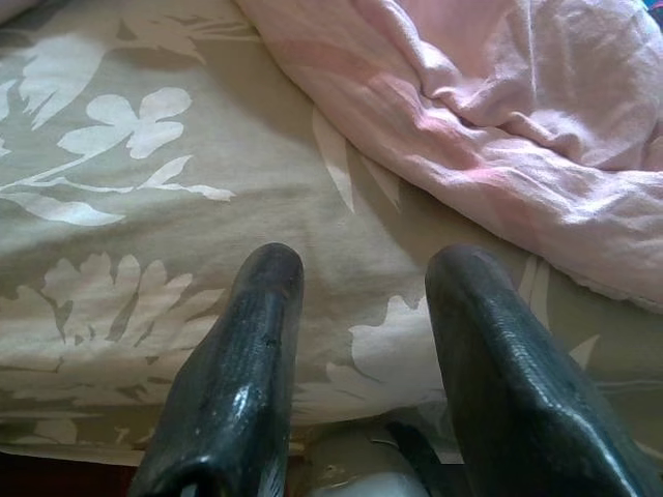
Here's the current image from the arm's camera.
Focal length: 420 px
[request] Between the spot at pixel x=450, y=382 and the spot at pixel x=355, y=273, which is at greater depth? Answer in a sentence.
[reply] The spot at pixel x=355, y=273 is deeper.
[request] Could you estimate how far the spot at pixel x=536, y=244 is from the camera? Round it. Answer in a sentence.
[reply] The camera is 15 centimeters from the spot at pixel x=536, y=244.
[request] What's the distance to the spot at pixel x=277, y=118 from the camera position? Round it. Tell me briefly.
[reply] About 18 centimeters from the camera.
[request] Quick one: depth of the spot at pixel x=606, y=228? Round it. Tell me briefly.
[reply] Close to 15 centimeters.
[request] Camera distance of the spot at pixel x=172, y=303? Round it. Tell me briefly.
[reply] Roughly 16 centimeters.
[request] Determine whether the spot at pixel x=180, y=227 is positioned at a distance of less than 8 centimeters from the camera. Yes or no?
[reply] No.
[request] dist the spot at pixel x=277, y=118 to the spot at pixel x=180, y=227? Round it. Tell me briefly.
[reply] Estimated: 6 centimeters.
